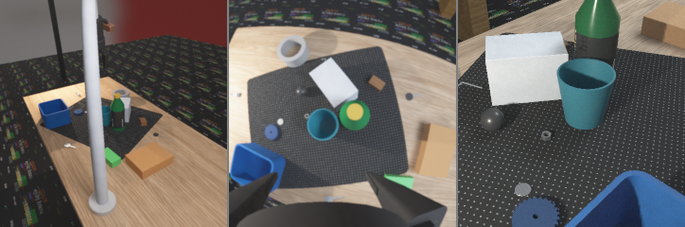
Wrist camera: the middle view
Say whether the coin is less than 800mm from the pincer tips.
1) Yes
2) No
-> 1
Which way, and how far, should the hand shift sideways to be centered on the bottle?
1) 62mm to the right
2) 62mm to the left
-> 1
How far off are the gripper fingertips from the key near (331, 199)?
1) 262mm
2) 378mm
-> 2
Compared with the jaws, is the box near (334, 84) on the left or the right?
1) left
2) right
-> 2
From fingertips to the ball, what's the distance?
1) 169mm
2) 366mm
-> 2
